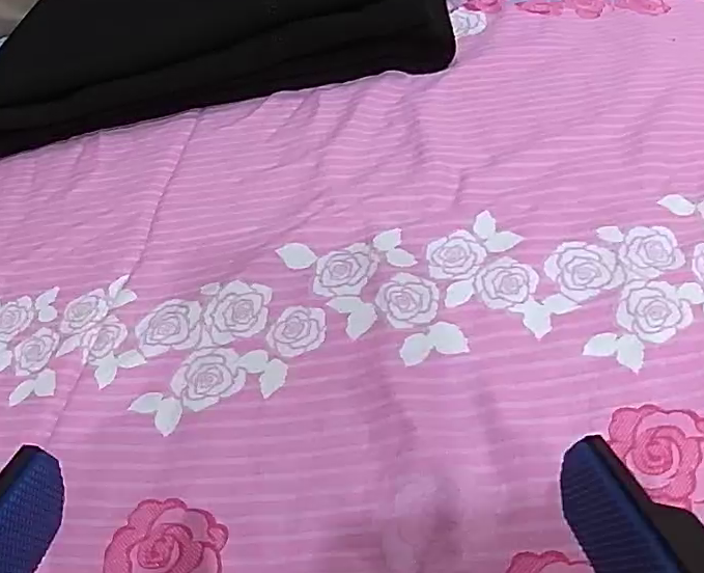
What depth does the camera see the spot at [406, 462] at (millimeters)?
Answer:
170
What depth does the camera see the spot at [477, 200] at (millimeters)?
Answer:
240
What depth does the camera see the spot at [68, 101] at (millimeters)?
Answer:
326
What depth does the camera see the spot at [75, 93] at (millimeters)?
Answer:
327
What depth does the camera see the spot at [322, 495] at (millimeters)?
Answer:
168
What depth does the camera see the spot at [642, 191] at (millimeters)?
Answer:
227
